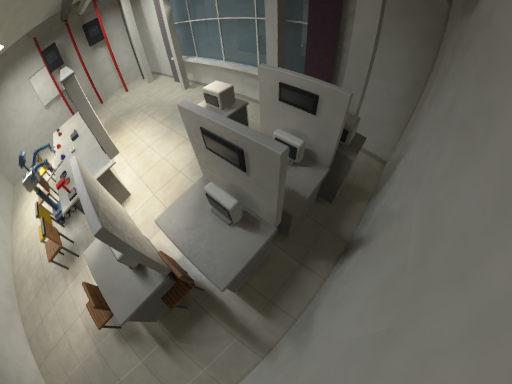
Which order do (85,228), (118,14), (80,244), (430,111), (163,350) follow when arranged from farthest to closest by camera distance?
1. (118,14)
2. (85,228)
3. (80,244)
4. (163,350)
5. (430,111)

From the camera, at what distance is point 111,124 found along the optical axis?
14.753 ft

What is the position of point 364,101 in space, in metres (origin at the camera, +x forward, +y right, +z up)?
(2.641, 1.726, 1.440)

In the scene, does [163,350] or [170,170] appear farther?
[170,170]

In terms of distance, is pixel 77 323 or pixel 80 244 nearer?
pixel 77 323

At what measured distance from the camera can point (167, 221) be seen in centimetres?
188.2

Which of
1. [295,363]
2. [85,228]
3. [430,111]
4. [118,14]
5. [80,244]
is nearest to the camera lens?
[295,363]

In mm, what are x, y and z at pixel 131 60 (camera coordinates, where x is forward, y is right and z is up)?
(5783, -5050, 5334)

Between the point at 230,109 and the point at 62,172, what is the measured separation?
3.05 meters

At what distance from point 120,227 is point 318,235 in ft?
7.38

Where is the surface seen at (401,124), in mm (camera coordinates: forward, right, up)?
(2422, 2265, 1051)

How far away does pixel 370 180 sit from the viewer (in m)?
2.96

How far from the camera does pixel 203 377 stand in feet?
5.08

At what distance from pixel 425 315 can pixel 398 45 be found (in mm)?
2973

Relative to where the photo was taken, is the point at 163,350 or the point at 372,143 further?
the point at 372,143

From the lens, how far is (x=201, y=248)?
1716mm

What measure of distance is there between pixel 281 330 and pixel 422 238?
1940 mm

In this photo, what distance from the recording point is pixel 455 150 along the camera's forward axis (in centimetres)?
54.6

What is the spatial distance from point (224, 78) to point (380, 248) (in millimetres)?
4855

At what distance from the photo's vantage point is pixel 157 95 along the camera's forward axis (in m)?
5.09

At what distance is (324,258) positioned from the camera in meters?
2.33

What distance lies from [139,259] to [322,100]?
1960 mm

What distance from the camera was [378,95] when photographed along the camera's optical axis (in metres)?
2.40
